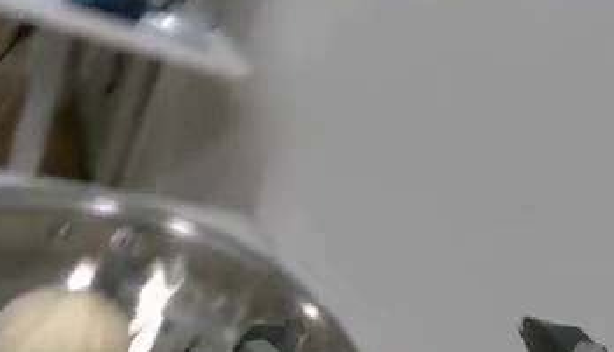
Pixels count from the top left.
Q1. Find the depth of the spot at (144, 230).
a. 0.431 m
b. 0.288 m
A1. a.

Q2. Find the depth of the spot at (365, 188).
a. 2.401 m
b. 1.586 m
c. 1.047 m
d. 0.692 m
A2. d.

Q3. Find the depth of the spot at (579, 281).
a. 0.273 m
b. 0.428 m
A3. b.

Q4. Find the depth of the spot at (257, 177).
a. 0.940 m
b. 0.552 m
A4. a.

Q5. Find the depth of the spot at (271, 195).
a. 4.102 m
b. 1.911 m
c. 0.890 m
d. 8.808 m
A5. c.

